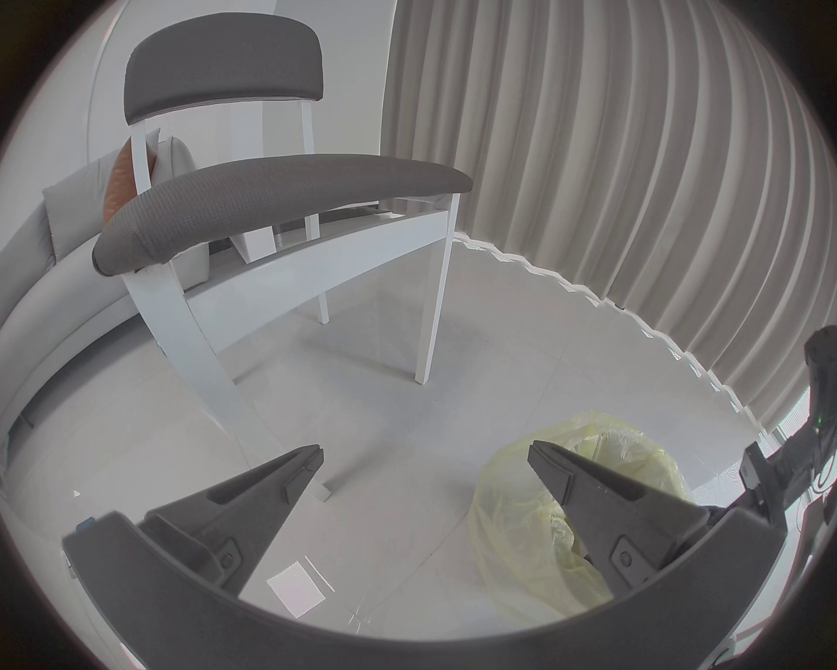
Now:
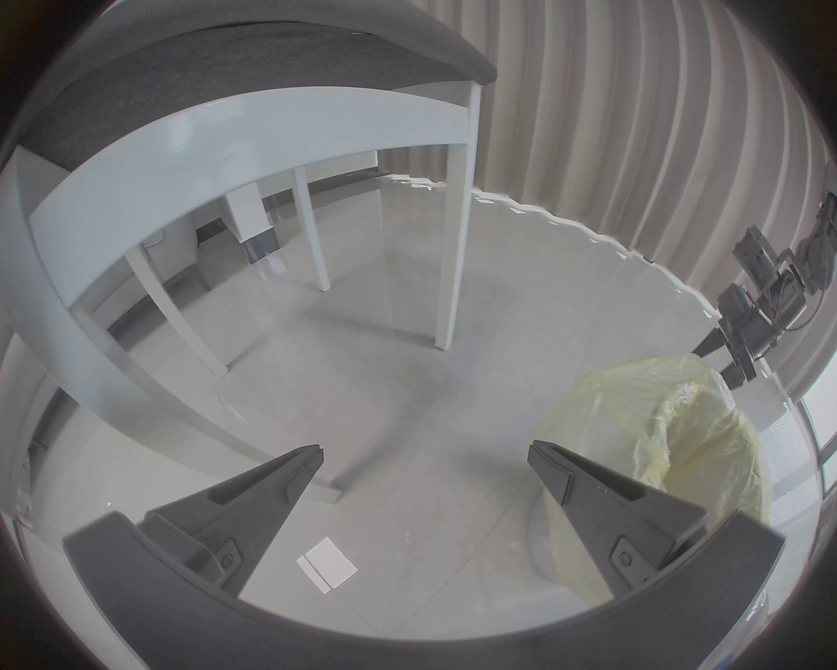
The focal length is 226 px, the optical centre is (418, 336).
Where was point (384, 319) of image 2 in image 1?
[373, 355]
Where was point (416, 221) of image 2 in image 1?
[408, 265]
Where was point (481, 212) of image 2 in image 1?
[467, 258]
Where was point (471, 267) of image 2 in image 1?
[452, 312]
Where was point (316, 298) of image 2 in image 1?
[315, 329]
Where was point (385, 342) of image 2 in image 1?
[373, 374]
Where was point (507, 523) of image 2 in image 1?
[465, 528]
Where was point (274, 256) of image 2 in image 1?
hidden
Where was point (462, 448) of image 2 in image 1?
[431, 465]
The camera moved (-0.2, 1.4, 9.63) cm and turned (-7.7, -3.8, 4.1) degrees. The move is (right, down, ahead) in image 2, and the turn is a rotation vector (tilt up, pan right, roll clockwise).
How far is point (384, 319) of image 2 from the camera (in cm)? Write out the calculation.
Same point in image 1: (373, 355)
Lens distortion: small
With the camera's turn undone = (373, 355) rotated by (7.7, 3.8, -4.1) degrees = (389, 327)
Parallax in y = 327 − 319 = 8 px, too small to triangulate
Depth by eye ≈ 51.7 cm
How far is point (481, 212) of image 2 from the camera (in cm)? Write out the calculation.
Same point in image 1: (467, 258)
Lens distortion: too large to triangulate
Depth by eye ≈ 103.6 cm
